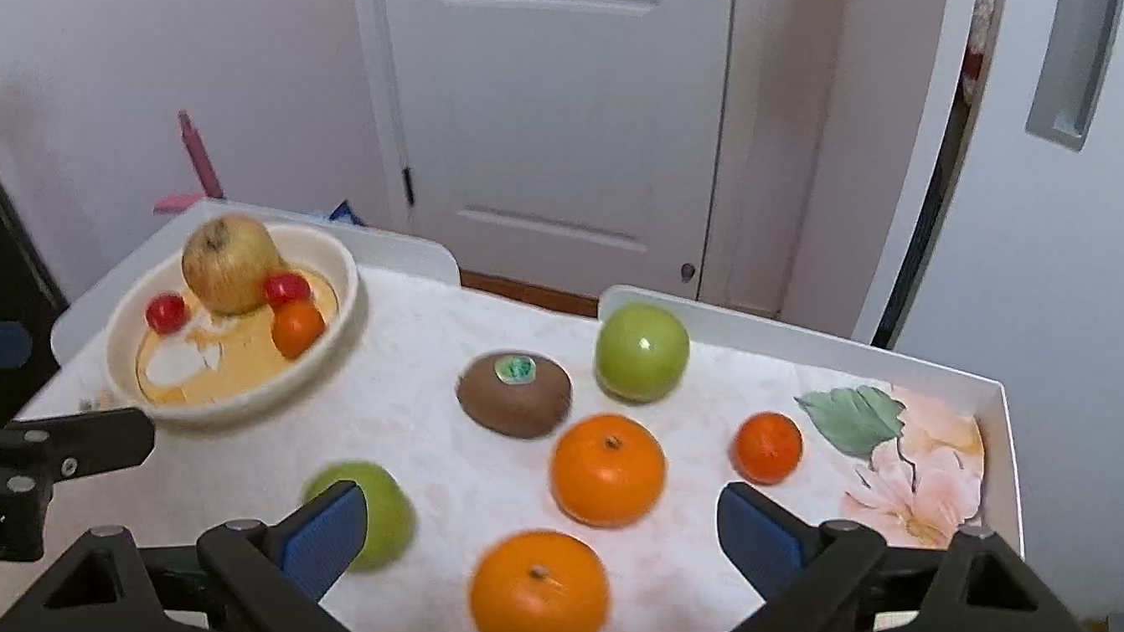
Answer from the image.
**Question:** Is there more horizontal room between the yellow apple and the left edge of the photo than between it and the right edge?
**Answer:** No

**Question:** Facing the camera, which way do I nudge the kiwi so it gets nearer the yellow apple, my left or right?
**Answer:** Right

**Question:** Scanning the image like a line of Arabic text, which would you come to first, the kiwi or the small tangerine at 766,445?
**Answer:** The small tangerine

**Question:** Viewed in portrait after an anticlockwise quarter-turn, does the white bowl at 342,264 lie toward the top or bottom?
**Answer:** Bottom

